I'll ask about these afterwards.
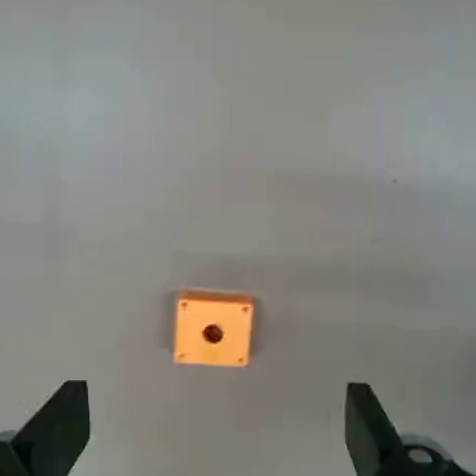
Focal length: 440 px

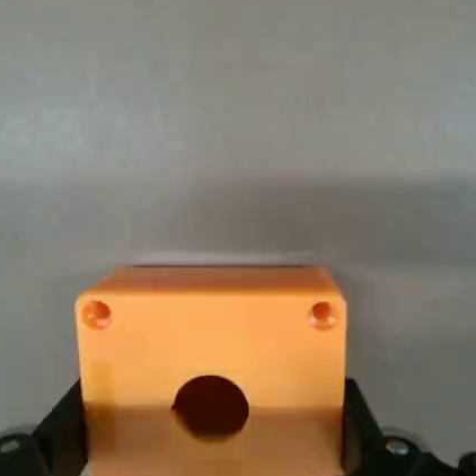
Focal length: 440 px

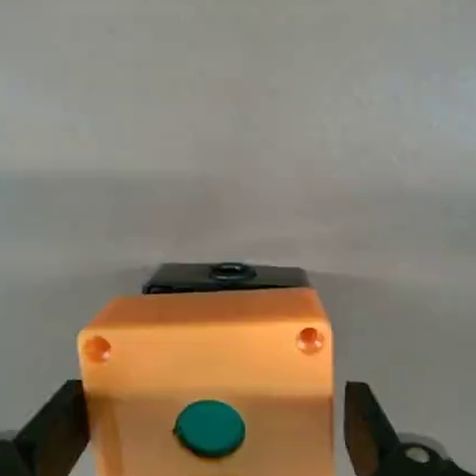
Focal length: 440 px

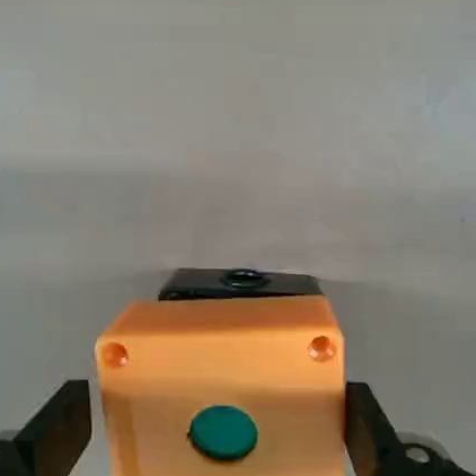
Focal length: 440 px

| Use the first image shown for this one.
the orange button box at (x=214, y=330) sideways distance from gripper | 2.8 cm left |
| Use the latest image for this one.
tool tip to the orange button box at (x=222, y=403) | 2.4 cm |
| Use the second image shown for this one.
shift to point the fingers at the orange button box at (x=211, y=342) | 0.0 cm left and 2.8 cm up |
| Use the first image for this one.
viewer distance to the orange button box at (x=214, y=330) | 46.1 cm |
